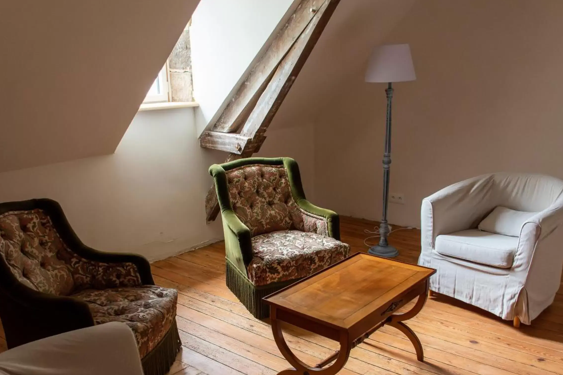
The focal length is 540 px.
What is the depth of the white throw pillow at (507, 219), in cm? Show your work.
Edge pixels: (478, 228), (536, 213)
Actual size ~ 38.4 cm
Apparent size = sqrt((536 - 478)**2 + (228 - 213)**2) = 60 px
Depth = focal length * actual size / apparent size = 540 * 38.4 / 60 = 345.6 cm
